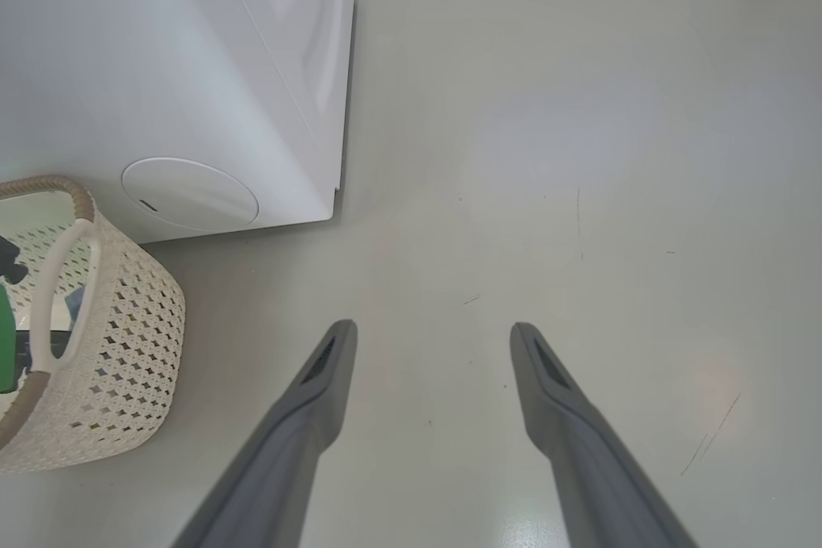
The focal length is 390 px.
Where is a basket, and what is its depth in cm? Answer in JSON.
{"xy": [85, 410], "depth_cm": 25.5}
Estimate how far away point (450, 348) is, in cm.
31.5
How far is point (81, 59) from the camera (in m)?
0.216
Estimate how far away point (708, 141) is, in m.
0.365
